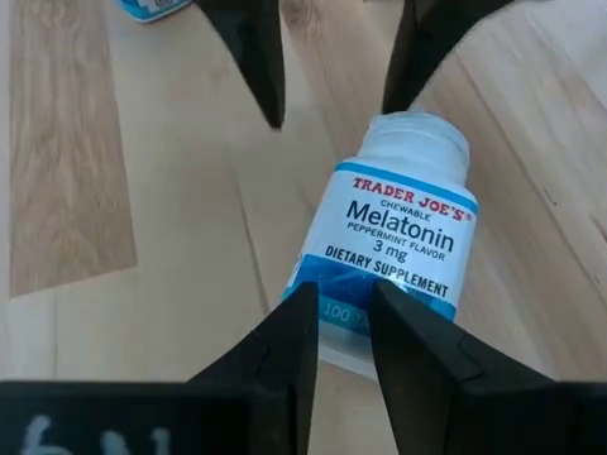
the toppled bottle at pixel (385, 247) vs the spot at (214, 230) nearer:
the toppled bottle at pixel (385, 247)
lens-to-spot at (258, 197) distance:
16.8 cm
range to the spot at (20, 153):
17.6 cm
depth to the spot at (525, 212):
16.6 cm
